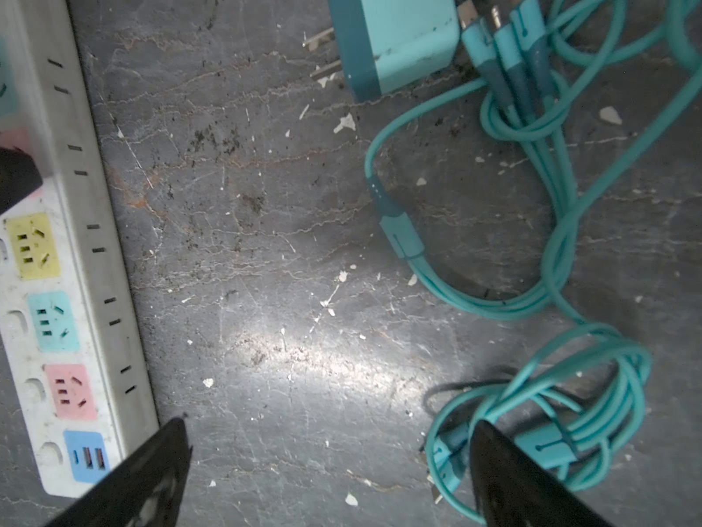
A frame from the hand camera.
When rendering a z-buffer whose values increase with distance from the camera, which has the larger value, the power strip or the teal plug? the power strip
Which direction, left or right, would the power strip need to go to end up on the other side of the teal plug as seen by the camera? right
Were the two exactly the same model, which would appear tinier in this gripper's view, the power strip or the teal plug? the power strip
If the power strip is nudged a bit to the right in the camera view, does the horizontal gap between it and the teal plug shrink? yes
